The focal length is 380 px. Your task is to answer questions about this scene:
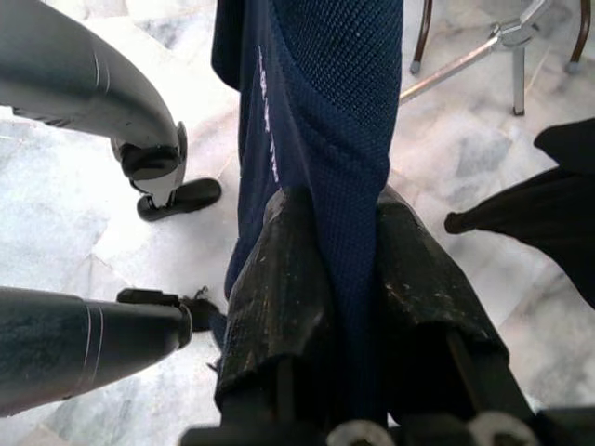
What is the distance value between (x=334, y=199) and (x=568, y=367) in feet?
3.429

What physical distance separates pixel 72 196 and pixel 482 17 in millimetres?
1175

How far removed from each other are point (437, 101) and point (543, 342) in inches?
24.99

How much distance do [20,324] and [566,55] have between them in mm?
1337

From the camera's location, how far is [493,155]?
0.945 meters

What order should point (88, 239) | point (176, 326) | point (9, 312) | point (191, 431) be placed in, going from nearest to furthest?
point (191, 431)
point (9, 312)
point (176, 326)
point (88, 239)

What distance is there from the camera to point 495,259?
885 mm

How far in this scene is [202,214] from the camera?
32.76 inches

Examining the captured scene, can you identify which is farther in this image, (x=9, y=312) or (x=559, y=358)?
(x=559, y=358)

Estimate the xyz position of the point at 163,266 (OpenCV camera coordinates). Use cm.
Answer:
(-28.9, 10.0, 79.3)

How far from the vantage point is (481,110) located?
3.207 ft

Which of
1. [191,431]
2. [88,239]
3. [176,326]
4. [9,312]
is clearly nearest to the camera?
[191,431]

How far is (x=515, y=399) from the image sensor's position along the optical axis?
0.203 ft

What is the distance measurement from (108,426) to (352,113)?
88.6 cm

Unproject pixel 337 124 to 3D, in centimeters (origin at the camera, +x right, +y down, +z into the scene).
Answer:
(0.6, -1.6, 6.3)

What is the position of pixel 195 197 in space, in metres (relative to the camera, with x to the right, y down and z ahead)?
(-0.221, -0.047, 0.797)

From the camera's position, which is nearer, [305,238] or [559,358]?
[305,238]

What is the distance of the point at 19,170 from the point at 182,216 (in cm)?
40.1

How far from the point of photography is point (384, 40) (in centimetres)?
6.3

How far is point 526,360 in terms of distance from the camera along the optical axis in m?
0.842

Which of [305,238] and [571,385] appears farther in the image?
[571,385]

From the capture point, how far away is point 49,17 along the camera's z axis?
0.277 metres

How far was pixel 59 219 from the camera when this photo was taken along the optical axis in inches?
32.03
